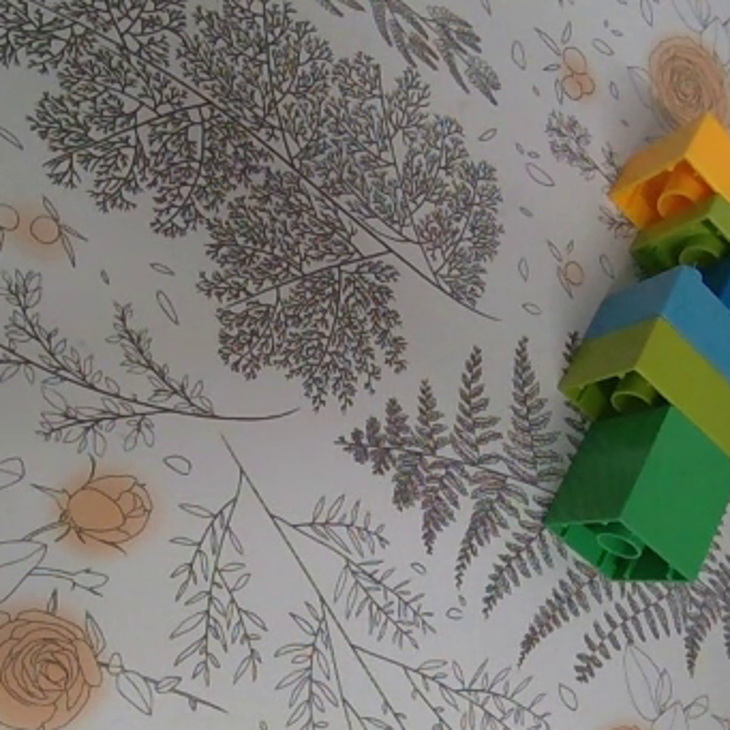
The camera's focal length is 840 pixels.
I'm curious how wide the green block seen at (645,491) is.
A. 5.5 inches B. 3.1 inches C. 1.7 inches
C
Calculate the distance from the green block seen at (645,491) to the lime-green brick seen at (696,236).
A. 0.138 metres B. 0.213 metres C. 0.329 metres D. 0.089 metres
D
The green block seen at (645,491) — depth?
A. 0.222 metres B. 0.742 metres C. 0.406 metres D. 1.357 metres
A
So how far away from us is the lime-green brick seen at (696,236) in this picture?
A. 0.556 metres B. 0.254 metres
B
